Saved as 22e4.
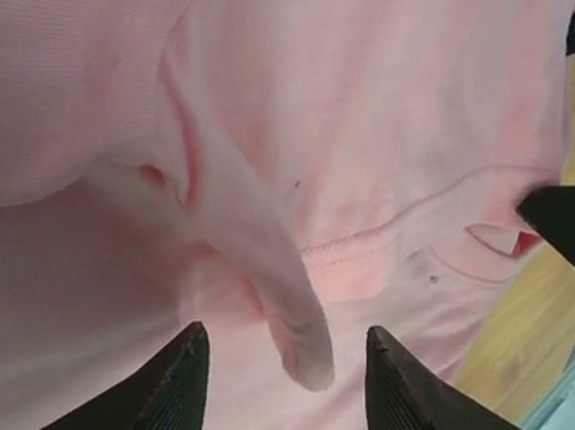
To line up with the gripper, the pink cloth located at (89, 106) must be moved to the right in this image.
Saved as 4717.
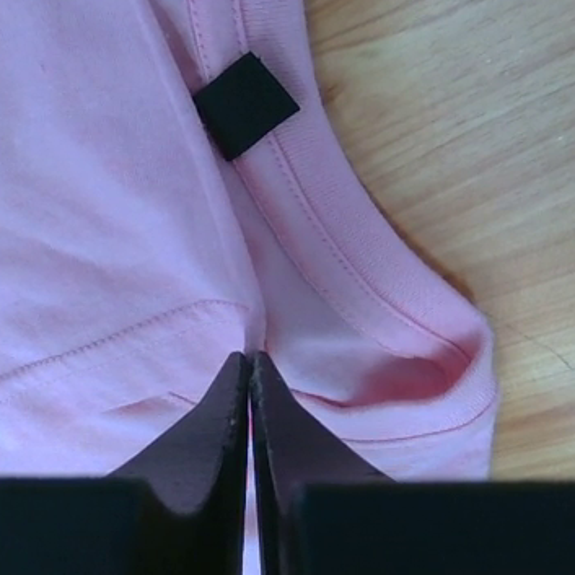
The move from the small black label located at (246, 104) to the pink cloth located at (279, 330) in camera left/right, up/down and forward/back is 8 millimeters to the right, 49 millimeters down and 30 millimeters forward.
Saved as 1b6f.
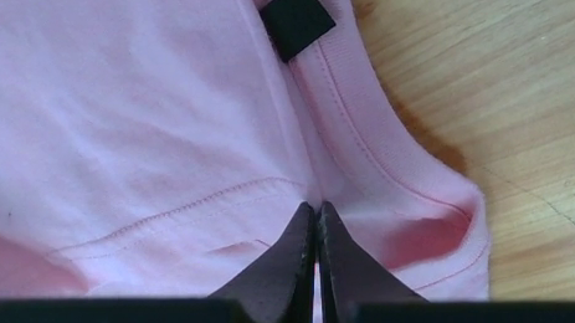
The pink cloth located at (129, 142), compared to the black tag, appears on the left side in the image.
